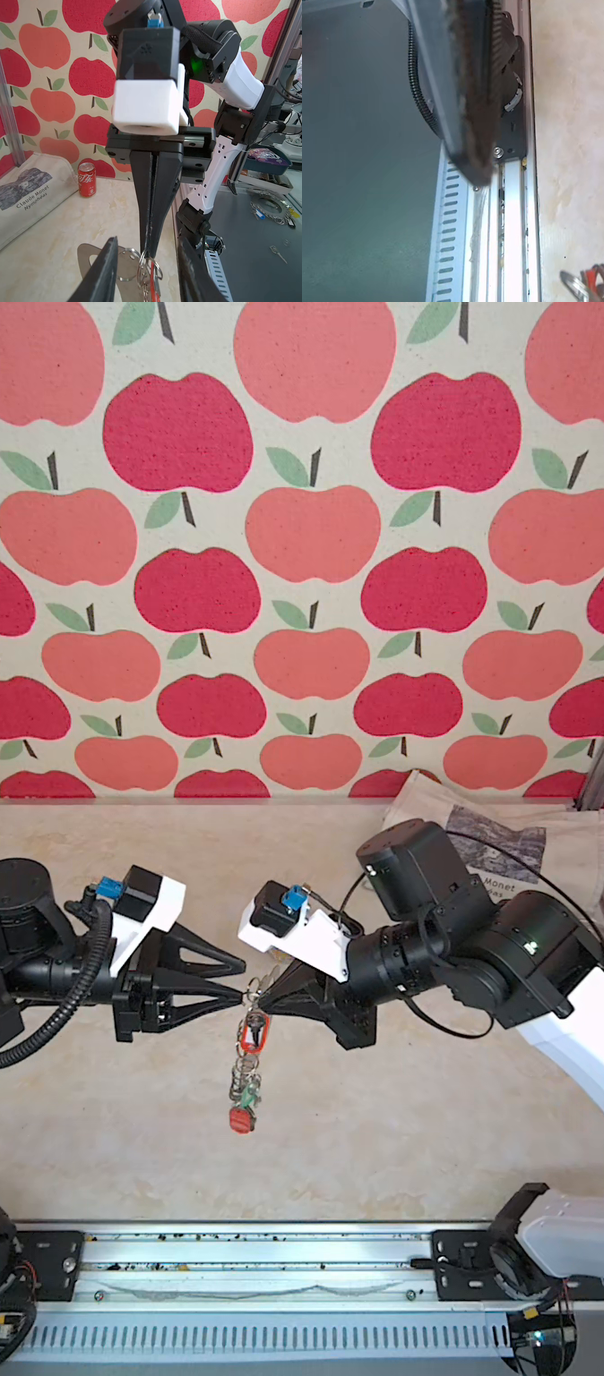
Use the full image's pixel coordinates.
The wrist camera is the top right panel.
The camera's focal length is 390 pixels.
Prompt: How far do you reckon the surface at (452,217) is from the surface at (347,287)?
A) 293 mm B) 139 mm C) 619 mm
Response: B

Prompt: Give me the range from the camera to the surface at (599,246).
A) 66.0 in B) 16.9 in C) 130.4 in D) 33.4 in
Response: B

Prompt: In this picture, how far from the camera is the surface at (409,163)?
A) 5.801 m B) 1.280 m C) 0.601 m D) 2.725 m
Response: C

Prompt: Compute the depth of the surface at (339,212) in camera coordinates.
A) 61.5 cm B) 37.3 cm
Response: A

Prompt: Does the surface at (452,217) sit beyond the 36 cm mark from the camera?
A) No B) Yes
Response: B

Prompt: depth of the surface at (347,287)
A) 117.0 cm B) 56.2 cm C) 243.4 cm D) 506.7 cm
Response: B

